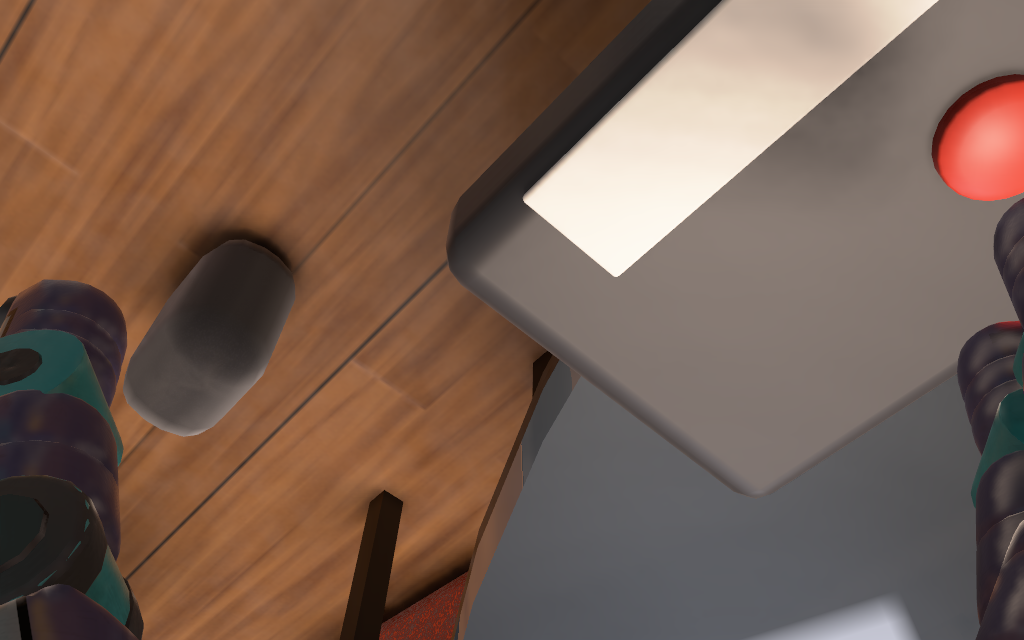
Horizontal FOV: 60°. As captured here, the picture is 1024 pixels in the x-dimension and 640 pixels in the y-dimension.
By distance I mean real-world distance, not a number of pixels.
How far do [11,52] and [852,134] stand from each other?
3.403 feet

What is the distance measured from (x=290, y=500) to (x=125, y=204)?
51.0 centimetres

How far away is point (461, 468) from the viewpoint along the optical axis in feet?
4.23

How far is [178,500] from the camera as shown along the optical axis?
4.413 ft

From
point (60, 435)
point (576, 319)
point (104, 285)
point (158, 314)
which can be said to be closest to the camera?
point (60, 435)

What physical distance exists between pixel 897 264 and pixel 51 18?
1.00 meters

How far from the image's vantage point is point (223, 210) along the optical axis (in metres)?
1.06

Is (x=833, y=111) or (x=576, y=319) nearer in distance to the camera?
(x=833, y=111)

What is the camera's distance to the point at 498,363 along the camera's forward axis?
118.0cm

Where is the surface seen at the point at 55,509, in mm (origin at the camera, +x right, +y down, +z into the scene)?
(-41, 17, 80)

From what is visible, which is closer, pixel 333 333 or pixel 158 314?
pixel 158 314

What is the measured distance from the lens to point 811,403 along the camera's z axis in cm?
18.9

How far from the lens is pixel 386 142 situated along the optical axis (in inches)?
39.65

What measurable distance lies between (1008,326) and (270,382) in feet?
3.82

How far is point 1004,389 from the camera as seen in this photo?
4.23 inches

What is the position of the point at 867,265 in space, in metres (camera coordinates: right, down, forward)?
(0.068, -0.010, 0.169)

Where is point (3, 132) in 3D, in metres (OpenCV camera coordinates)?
(-0.579, -0.214, 1.014)

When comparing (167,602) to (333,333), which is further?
(167,602)

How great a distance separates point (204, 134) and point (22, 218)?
268mm

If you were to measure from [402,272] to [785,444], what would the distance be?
93.4cm

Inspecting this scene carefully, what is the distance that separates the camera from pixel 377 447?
4.172 ft

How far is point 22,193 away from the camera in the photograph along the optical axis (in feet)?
3.47

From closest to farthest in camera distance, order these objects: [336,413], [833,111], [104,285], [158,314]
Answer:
[833,111]
[158,314]
[104,285]
[336,413]
